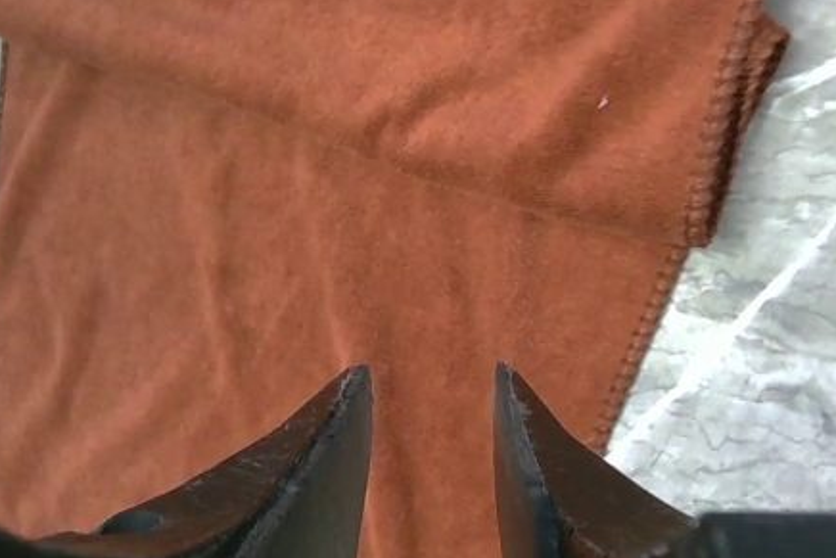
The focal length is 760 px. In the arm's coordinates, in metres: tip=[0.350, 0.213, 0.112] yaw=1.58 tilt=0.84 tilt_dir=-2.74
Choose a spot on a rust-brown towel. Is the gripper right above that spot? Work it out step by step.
Rust-brown towel: pixel (399, 104)
Spot straight below the gripper: (561, 321)
Error right in the image ≈ -0.051 m
Error up in the image ≈ 0.068 m
Image right, in the arm's axes = (cos(yaw), sin(yaw)) = (cos(1.58), sin(1.58)) = (-0.009, 1.000)
Image up, in the arm's axes = (-sin(yaw), cos(yaw)) = (-1.000, -0.009)
Move = error right × image right + error up × image up = -0.051 × (-0.009, 1.000) + 0.068 × (-1.000, -0.009) = (-0.068, -0.052) m
Goal = tip + move = (0.350, 0.213) + (-0.068, -0.052) = (0.282, 0.161) m
Distance to move = √((-0.068)² + (-0.052)²) = 0.086 m
Lined up (within 0.02 m)? 0.086 ≥ 0.02, so no
